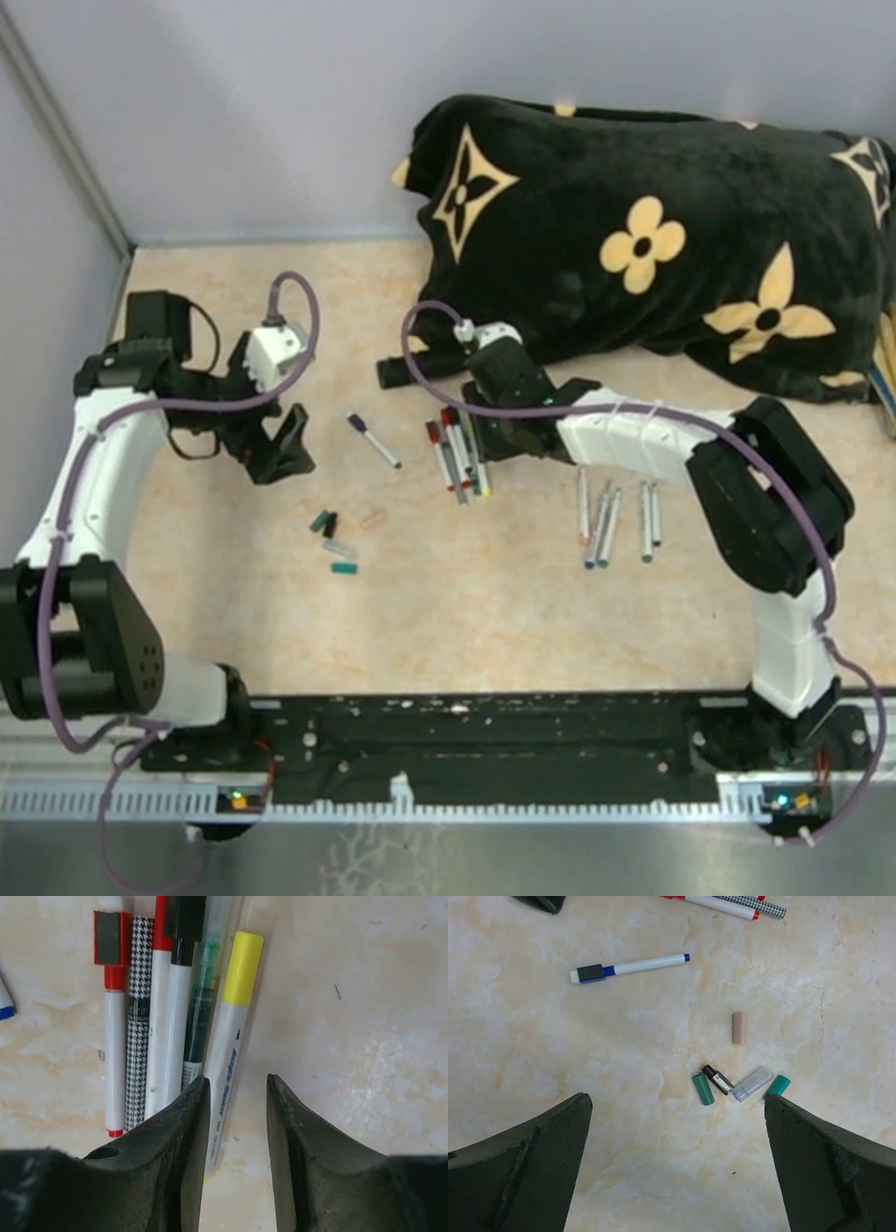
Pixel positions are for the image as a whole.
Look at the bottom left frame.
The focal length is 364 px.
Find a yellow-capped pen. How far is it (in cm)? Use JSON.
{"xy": [236, 997], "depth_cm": 15.9}
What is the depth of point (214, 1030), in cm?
16.7
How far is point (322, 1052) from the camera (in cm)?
16.5
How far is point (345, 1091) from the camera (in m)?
0.167
